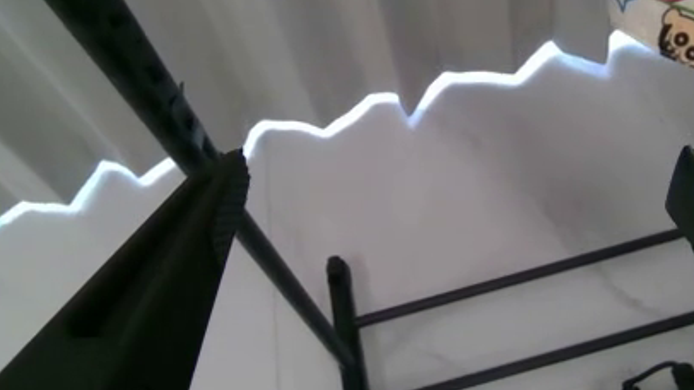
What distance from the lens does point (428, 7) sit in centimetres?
104.1

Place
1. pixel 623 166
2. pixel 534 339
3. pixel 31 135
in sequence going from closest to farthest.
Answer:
pixel 534 339, pixel 623 166, pixel 31 135

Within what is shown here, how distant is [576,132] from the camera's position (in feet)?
3.36

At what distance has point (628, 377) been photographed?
0.76 m

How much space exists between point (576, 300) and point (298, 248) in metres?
0.49

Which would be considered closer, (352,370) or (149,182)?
(352,370)

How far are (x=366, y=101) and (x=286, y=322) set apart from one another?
493mm

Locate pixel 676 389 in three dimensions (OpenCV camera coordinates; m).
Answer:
(0.459, 0.272, 0.730)

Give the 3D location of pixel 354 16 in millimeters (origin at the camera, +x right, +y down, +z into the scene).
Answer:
(18, -334, 1039)

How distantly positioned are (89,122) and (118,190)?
0.503 feet

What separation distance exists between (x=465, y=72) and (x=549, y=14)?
20.5 cm

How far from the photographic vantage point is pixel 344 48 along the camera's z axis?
1092 mm

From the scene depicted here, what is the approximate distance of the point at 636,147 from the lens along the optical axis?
0.98m

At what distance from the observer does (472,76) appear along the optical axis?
3.803 feet

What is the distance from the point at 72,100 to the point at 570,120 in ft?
3.10

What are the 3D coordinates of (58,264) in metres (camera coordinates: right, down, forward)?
(-0.544, 0.132, 1.139)

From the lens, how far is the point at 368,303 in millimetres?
934

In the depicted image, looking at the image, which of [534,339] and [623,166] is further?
[623,166]

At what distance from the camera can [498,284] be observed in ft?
2.92

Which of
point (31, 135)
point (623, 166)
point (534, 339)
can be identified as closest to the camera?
point (534, 339)

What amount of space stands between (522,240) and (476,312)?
153mm

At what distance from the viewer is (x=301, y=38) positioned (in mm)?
1054

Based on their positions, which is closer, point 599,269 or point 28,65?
point 599,269
